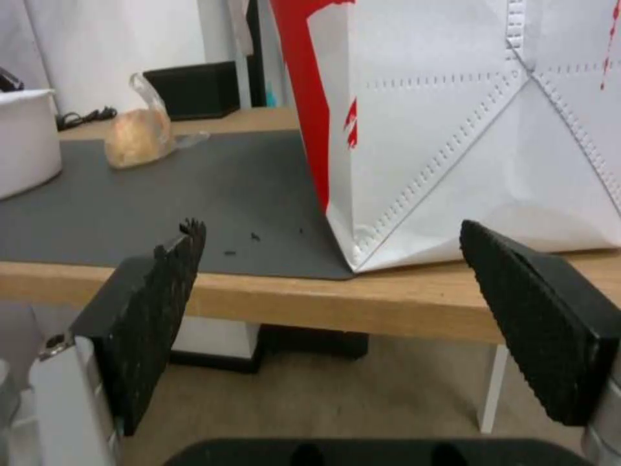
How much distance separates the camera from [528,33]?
176mm

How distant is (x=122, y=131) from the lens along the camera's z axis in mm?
481

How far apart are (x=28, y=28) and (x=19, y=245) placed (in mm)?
903

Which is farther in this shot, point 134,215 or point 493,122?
point 134,215

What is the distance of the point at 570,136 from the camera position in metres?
0.193

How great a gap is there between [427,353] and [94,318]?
131.2 centimetres

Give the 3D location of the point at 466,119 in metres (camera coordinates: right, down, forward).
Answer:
(0.093, -0.052, 0.189)

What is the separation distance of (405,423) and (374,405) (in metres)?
0.107

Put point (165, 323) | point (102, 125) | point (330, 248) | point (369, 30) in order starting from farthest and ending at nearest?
point (102, 125), point (330, 248), point (369, 30), point (165, 323)

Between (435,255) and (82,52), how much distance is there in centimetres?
113.4

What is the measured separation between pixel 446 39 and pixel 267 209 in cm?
19.8

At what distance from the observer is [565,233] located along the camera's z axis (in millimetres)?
211

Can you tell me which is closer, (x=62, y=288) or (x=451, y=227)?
(x=451, y=227)

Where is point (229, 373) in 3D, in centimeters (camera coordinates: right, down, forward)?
(-31.8, 40.5, 121.4)

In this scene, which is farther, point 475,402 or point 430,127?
point 475,402

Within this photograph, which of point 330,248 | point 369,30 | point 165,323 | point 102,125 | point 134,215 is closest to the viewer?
point 165,323

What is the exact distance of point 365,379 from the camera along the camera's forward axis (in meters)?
1.156

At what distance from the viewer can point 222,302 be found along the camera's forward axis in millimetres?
223

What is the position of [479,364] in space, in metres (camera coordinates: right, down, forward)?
(0.640, 0.375, 1.198)

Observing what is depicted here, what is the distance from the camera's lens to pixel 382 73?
0.603ft

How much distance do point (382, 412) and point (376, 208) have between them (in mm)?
995

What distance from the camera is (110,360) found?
74mm

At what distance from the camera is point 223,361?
1.229m
